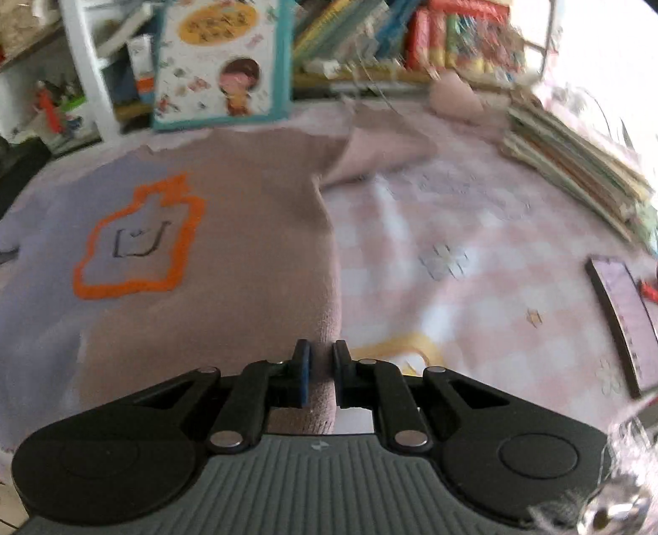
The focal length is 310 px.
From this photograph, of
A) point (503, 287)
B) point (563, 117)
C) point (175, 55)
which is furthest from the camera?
point (175, 55)

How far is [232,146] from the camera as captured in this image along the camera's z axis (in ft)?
1.225

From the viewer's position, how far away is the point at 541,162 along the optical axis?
0.349 m

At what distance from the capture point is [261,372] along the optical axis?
0.280ft

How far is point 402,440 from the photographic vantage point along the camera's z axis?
5.5 centimetres

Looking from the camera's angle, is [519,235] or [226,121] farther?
[226,121]

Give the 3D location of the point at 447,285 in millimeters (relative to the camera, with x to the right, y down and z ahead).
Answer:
(94, 14, 237)

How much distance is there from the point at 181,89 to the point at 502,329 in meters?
0.560

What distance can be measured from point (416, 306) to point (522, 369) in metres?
0.096

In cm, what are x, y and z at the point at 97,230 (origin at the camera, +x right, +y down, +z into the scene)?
(-25.8, -4.3, 28.0)

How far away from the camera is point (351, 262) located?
25.5cm

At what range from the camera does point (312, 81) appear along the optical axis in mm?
500

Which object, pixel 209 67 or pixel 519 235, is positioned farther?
pixel 209 67

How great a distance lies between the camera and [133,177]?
0.341 metres

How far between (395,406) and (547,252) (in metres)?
0.287

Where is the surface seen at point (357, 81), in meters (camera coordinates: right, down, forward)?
(0.056, -0.341, 0.505)

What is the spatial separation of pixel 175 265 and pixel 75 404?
0.140 metres

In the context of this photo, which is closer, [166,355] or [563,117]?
[166,355]

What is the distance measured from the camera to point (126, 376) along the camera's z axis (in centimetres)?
15.3

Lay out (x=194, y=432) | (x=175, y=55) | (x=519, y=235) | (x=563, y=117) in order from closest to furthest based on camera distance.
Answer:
1. (x=194, y=432)
2. (x=519, y=235)
3. (x=563, y=117)
4. (x=175, y=55)

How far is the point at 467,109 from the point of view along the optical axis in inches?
17.18

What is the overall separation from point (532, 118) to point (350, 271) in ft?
1.243

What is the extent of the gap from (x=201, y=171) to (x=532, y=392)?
39.2 centimetres
